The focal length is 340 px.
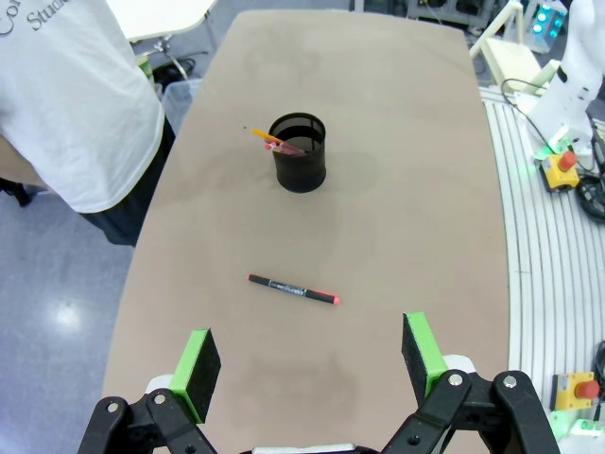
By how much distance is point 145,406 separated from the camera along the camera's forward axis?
0.098m

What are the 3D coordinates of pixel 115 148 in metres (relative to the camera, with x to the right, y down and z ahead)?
(-0.370, -0.171, 0.595)

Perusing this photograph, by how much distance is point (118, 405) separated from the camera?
0.091 meters

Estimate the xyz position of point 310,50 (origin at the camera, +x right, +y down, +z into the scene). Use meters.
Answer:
(0.016, -0.414, 0.695)

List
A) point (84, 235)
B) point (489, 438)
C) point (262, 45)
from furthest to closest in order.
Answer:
point (84, 235), point (262, 45), point (489, 438)

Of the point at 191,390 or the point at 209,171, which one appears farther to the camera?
the point at 209,171

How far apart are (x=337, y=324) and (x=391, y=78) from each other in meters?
0.506

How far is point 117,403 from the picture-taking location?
92 mm

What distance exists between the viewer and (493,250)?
49.3 cm

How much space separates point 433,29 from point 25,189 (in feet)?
7.970

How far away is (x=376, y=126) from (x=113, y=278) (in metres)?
1.468

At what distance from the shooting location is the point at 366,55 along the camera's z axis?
26.80 inches

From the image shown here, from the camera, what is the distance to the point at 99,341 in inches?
54.99

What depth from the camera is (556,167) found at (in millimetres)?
631

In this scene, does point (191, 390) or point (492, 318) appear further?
point (492, 318)

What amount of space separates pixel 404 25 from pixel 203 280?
2.477ft

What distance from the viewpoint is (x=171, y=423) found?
0.284 feet

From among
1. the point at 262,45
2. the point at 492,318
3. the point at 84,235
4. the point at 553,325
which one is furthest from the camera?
the point at 84,235

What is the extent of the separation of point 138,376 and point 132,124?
1.567 ft

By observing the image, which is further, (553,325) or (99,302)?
(99,302)

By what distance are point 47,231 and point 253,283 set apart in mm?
1851

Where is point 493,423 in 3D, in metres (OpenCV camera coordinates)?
(0.059, 0.059, 0.084)

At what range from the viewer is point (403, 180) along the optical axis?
1.807 ft
